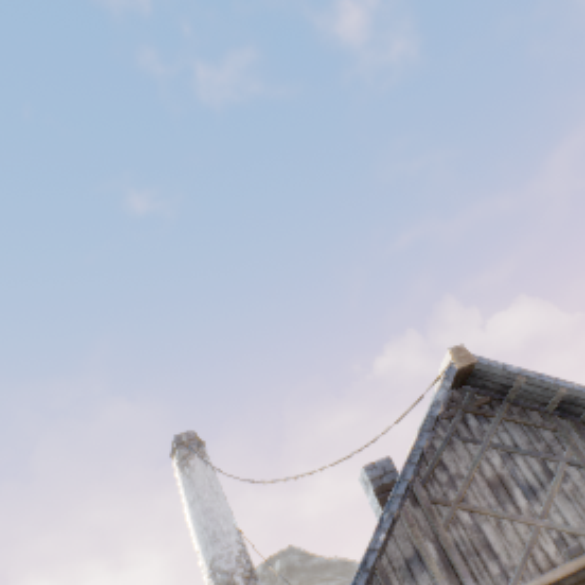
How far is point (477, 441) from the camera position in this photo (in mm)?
8993

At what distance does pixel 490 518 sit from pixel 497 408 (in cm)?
162

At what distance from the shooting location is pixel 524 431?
911cm

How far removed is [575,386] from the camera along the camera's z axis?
8.79m

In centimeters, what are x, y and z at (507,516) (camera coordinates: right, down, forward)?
(275, 286, 834)

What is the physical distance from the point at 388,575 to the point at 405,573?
0.21 metres

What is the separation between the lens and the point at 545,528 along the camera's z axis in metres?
8.27

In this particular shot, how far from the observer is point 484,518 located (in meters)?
8.34

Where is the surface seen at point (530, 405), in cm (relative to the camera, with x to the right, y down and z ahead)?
(338, 163, 931)

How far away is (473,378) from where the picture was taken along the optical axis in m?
9.32

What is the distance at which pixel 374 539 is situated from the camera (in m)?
7.51

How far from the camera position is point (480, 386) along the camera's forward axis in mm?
9414

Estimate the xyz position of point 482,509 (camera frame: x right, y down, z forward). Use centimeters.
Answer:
(243, 279, 838)

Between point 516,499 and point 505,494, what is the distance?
0.14 metres

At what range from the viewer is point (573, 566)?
7931 millimetres
